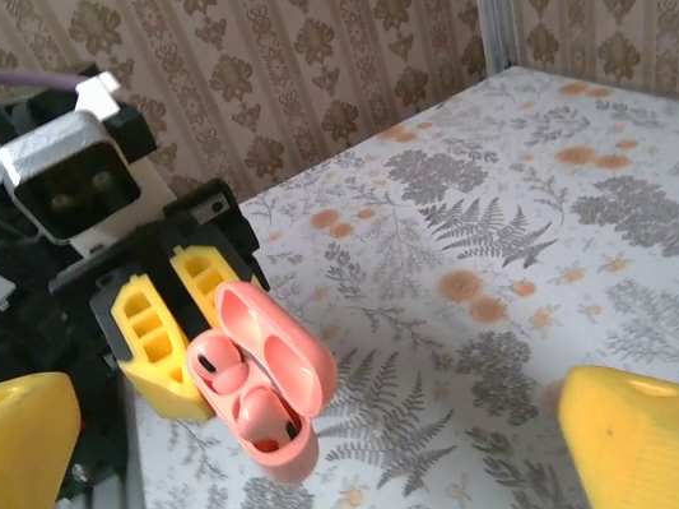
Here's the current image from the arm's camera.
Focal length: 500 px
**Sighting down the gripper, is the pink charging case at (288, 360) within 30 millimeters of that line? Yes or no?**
No

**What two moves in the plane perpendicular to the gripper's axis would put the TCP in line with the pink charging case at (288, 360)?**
Shift 0.9 centimeters left and 4.1 centimeters down.

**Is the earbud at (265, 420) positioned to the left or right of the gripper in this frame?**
Should be left.

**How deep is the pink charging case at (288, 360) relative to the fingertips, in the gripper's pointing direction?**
5.4 centimeters.

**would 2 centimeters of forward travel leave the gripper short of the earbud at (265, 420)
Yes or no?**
Yes

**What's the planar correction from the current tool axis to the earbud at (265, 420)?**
Move 1.5 centimeters left and 5.0 centimeters down.

